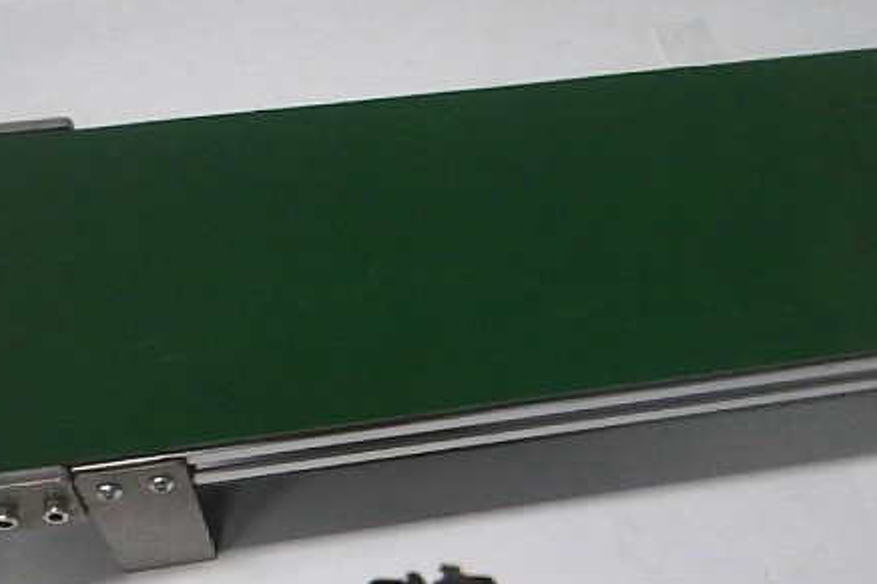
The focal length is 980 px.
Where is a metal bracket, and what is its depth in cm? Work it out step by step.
Location: (143, 506)
Endpoints: (93, 521), (200, 504)
Size in the image = √((200 - 93)² + (521 - 504)²) = 108 px
Actual size ≈ 3.4 cm
Distance = focal length · actual size / size in the image = 980 · 3.4 / 108 = 30.9 cm
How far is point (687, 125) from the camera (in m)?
0.389
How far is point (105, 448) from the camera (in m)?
0.302
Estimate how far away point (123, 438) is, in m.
0.304
